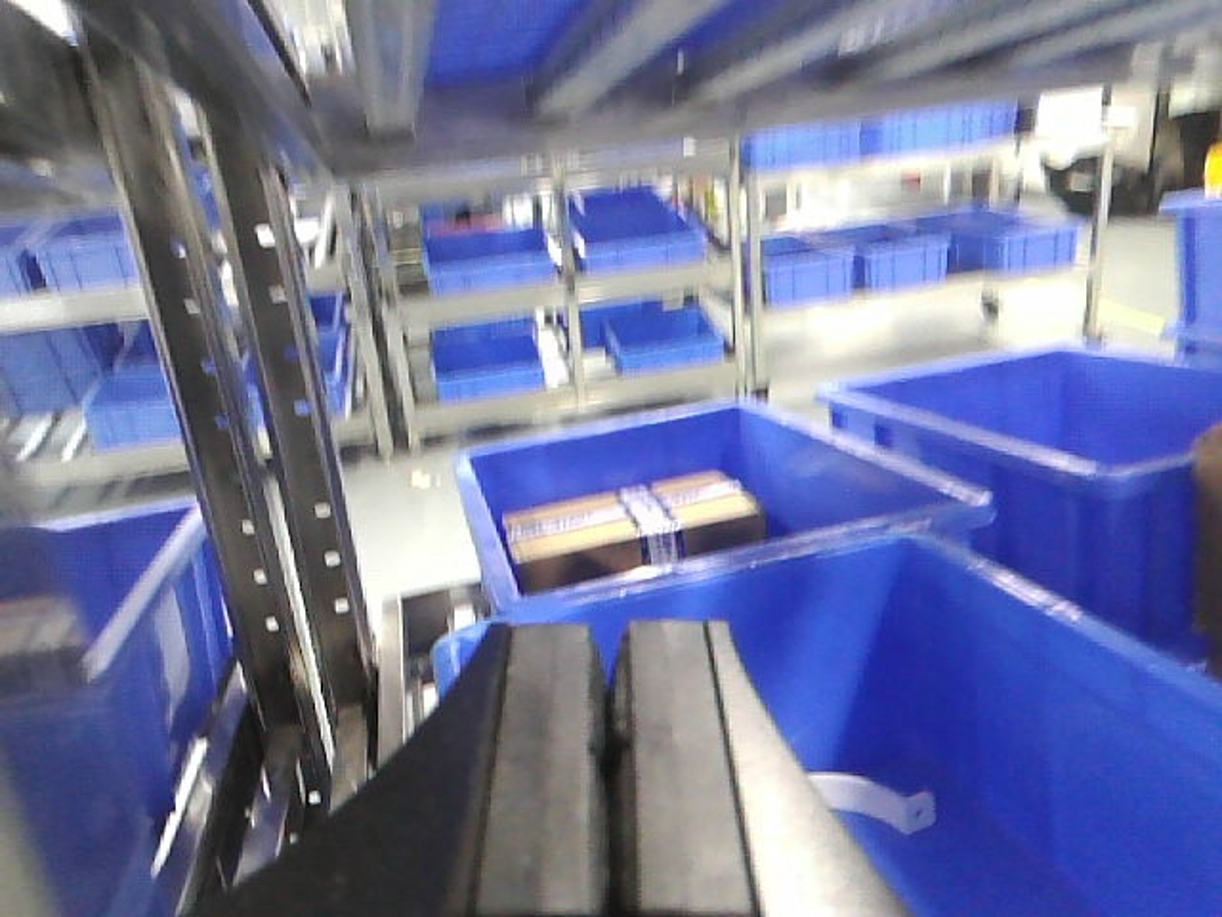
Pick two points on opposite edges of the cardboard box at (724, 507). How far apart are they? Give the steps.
True size ~ 8.3 cm
Endpoints: (673, 519), (755, 501)
Apparent size = sqrt((755 - 673)**2 + (519 - 501)**2) = 84 px
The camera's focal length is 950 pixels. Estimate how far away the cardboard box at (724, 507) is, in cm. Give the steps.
Distance = focal length * true size / apparent size = 950 * 8.3 / 84 = 93.9 cm
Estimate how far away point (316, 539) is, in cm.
82.2
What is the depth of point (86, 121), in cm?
66.5
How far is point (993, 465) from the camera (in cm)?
78.1
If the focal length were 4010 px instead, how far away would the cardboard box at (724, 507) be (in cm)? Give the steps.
Distance = focal length * true size / apparent size = 4010 * 8.3 / 84 = 396.2 cm
